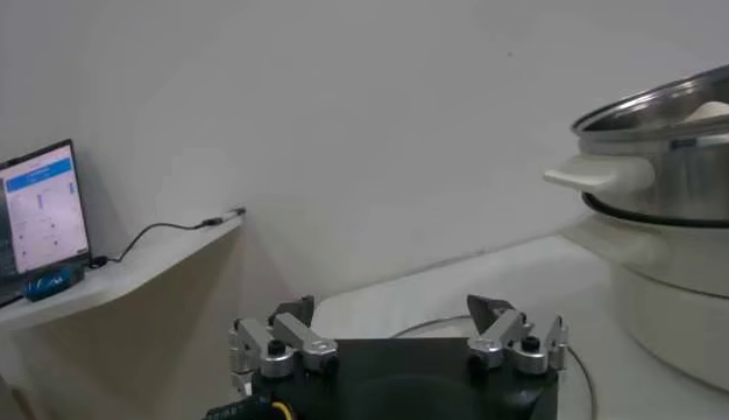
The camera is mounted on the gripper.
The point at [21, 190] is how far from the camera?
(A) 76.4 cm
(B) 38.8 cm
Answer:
(A) 76.4 cm
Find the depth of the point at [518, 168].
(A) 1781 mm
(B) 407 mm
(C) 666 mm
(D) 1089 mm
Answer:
(C) 666 mm
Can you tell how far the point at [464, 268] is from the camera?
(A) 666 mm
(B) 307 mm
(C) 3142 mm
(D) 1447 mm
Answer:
(A) 666 mm
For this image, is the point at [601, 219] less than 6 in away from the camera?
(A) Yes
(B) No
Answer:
(B) No
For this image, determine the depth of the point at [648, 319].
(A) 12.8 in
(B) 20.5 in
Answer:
(A) 12.8 in
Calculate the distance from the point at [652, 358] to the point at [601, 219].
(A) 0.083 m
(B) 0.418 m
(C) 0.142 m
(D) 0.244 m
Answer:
(C) 0.142 m
